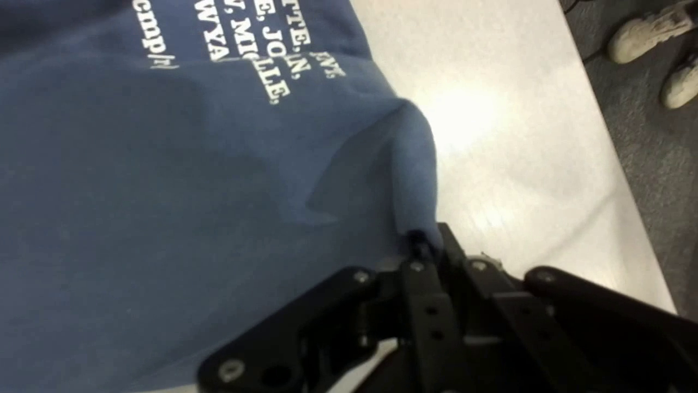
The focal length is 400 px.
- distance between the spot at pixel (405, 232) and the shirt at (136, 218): 13.0 cm
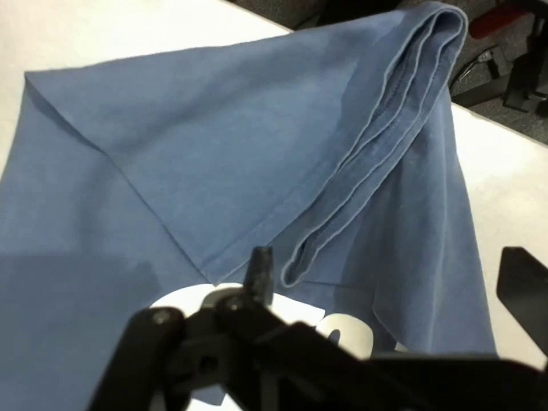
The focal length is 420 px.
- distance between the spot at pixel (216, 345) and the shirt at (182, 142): 20.9 cm
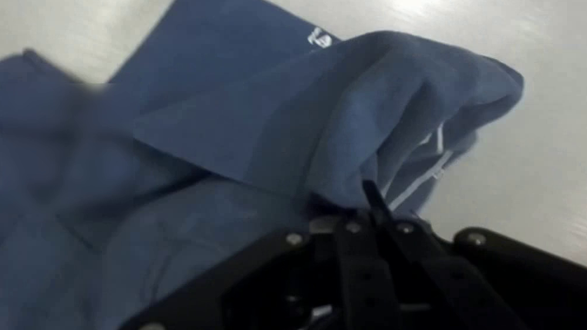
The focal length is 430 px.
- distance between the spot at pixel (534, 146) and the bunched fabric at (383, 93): 21.3 cm
